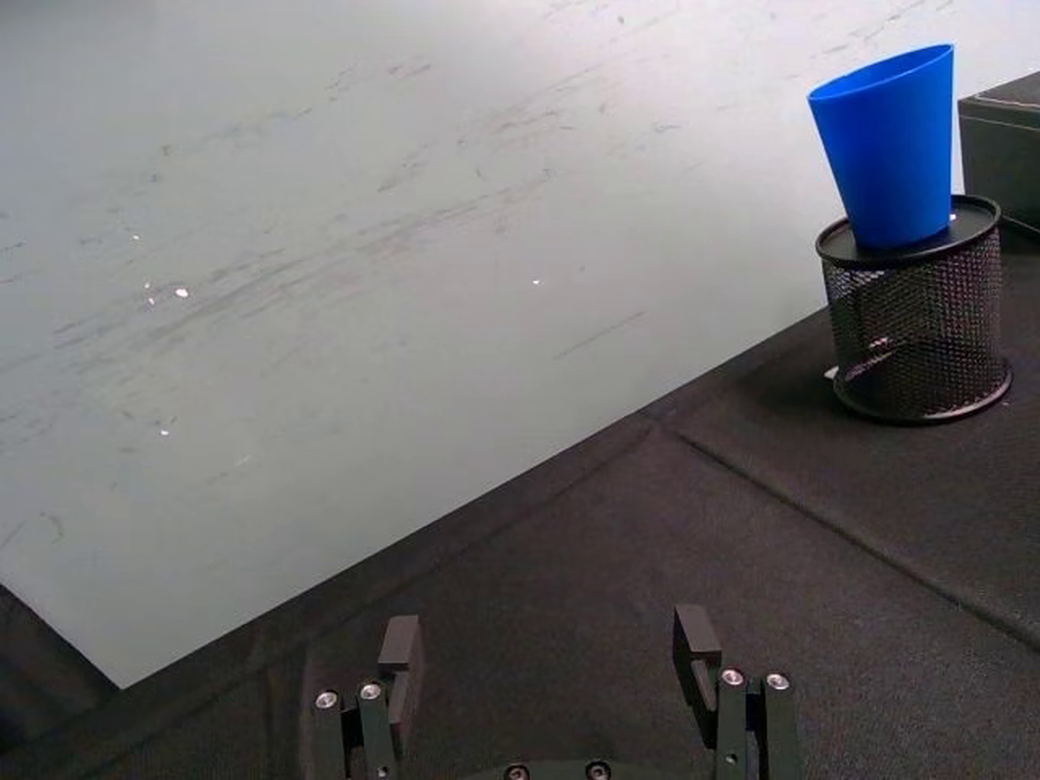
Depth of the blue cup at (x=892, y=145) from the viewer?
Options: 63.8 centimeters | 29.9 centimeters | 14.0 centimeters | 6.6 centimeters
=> 29.9 centimeters
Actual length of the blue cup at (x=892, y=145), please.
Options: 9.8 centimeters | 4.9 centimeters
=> 9.8 centimeters
